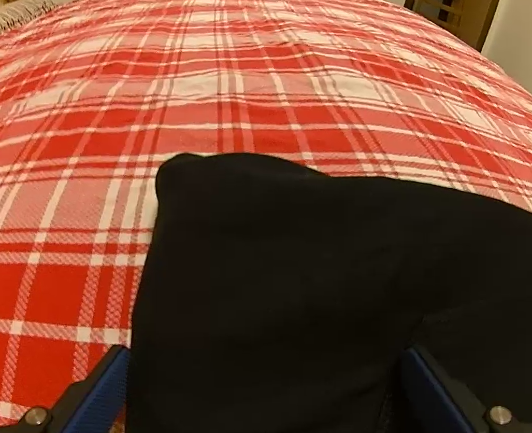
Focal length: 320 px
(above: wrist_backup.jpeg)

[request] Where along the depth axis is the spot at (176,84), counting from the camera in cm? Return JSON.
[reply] {"value_cm": 29.6}
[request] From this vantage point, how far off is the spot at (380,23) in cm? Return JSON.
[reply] {"value_cm": 63.2}
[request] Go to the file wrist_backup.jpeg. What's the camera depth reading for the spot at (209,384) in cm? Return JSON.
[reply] {"value_cm": 9.8}
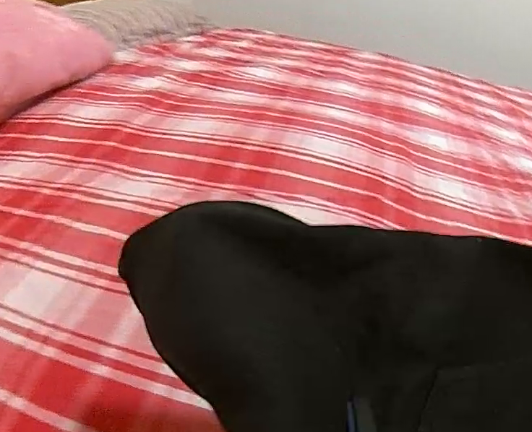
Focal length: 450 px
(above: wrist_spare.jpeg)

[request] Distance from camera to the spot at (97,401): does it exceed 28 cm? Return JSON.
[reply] {"value": false}
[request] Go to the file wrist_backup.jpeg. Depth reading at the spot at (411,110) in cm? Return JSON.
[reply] {"value_cm": 29.5}
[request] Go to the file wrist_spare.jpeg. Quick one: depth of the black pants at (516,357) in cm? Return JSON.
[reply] {"value_cm": 11.5}
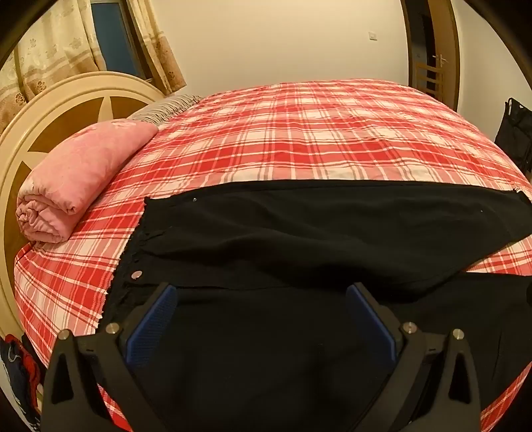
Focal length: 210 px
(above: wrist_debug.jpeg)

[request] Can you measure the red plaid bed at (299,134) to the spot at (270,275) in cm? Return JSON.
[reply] {"value_cm": 38.7}
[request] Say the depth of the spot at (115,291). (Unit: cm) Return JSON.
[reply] {"value_cm": 22.1}
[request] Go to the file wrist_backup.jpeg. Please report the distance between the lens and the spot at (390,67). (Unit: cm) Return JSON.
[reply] {"value_cm": 37.9}
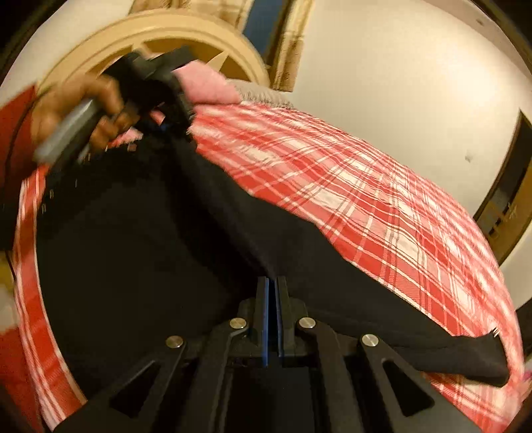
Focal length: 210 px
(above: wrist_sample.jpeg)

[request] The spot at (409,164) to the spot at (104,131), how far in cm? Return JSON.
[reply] {"value_cm": 221.6}
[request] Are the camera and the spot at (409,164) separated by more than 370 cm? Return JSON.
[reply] {"value": false}
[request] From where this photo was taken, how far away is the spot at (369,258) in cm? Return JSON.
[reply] {"value_cm": 25.2}
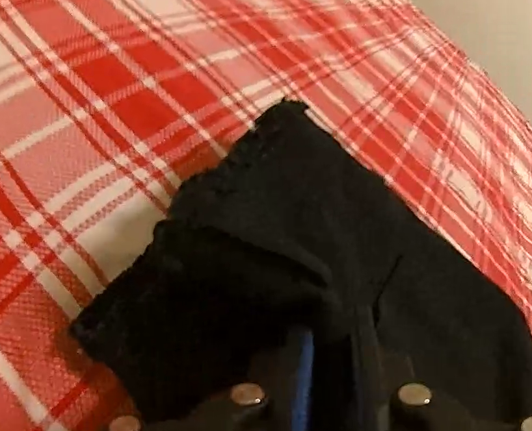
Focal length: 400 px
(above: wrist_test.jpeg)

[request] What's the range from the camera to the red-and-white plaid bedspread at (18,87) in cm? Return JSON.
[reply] {"value_cm": 18.7}
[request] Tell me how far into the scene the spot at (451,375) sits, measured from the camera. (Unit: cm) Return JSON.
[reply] {"value_cm": 18.8}
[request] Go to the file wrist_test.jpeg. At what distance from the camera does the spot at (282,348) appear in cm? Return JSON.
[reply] {"value_cm": 9.4}
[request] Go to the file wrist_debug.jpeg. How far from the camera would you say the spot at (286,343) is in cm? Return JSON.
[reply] {"value_cm": 15.6}
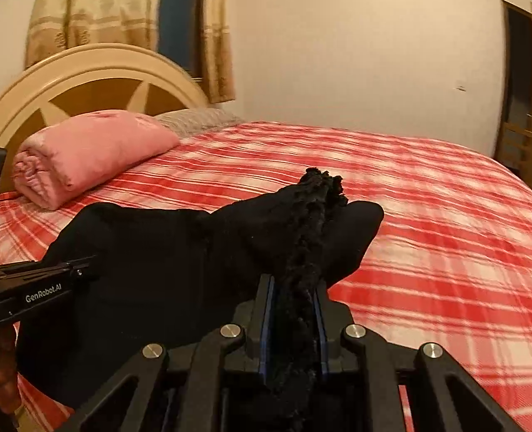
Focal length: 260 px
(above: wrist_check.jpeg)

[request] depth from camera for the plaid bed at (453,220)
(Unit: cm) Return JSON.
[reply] {"value_cm": 43.9}
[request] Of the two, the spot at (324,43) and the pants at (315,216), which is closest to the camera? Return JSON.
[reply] {"value": "pants at (315,216)"}
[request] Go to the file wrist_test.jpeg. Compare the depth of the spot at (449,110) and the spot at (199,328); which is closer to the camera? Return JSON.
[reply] {"value": "spot at (199,328)"}
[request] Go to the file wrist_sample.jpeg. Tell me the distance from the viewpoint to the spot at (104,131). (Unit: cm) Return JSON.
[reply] {"value_cm": 14.0}
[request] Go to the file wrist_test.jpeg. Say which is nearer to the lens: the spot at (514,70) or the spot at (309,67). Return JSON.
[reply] {"value": "spot at (309,67)"}
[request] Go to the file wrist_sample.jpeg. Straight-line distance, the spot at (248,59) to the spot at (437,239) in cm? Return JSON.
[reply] {"value_cm": 159.4}
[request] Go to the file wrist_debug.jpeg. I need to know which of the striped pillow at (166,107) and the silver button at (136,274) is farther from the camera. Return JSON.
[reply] {"value": "striped pillow"}
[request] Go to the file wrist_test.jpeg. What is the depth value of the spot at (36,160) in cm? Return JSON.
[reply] {"value_cm": 17.4}
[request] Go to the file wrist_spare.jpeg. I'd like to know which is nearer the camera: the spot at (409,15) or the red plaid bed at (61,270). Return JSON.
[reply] {"value": "red plaid bed at (61,270)"}
